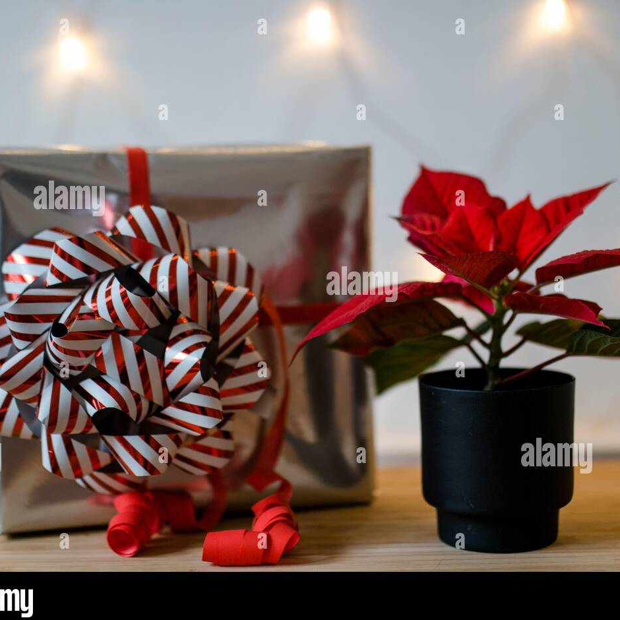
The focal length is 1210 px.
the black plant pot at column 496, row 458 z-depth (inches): 24.3
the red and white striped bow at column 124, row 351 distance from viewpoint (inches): 24.2
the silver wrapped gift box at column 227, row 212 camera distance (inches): 27.1
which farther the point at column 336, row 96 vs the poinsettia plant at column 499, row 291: point at column 336, row 96
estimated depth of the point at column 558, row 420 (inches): 24.6
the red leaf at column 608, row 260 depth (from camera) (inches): 23.9
